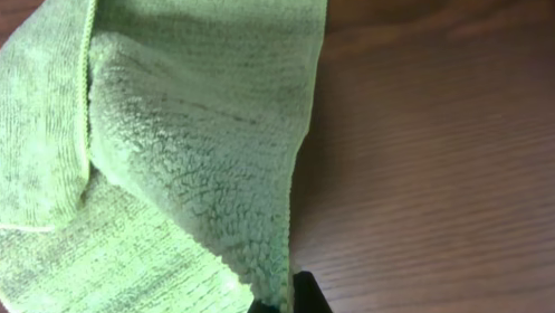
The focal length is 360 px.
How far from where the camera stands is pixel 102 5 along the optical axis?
0.704ft

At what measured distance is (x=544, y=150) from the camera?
0.216 metres

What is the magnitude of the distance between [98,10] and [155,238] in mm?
138

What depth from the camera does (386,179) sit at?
0.222 metres

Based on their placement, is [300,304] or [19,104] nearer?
[300,304]

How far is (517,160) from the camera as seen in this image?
217 mm

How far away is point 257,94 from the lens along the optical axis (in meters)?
0.206

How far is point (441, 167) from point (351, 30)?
3.91 inches

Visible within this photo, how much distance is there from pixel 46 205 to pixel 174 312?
0.101 meters

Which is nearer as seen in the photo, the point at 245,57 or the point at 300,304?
the point at 300,304

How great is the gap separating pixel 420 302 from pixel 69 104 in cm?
23.9

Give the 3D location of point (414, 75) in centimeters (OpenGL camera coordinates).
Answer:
(8.3, 4.9, -21.8)

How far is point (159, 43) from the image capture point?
0.696 feet

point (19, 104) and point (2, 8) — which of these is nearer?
point (19, 104)

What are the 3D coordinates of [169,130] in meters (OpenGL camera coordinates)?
(-0.046, 0.011, -0.157)

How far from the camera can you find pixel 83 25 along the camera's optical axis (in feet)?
0.661

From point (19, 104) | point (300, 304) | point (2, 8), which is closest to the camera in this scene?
point (300, 304)

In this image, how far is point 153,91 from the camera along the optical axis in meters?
0.180

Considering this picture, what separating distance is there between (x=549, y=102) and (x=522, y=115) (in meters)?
0.018

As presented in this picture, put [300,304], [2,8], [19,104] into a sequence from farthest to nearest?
1. [2,8]
2. [19,104]
3. [300,304]

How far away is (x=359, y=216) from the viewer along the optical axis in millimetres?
224

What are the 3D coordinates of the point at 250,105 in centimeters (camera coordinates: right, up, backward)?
(-1.4, 2.7, -19.7)

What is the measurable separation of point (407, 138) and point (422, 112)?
0.059 feet
